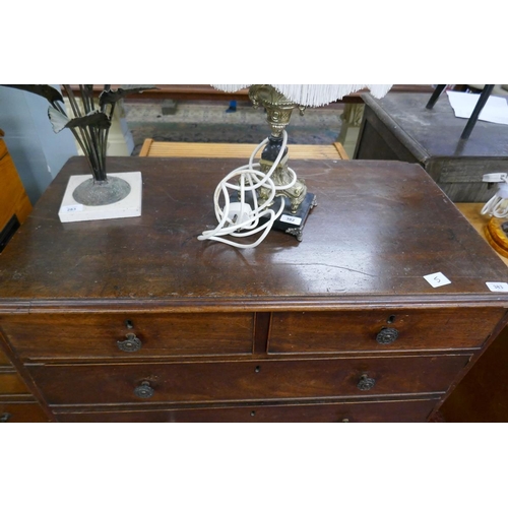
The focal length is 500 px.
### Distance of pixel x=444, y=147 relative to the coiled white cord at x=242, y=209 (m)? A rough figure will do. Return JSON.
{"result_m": 0.68}

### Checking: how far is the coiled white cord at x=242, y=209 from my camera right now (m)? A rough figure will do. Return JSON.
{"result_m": 0.99}

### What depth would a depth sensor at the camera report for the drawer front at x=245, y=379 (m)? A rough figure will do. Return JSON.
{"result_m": 1.06}

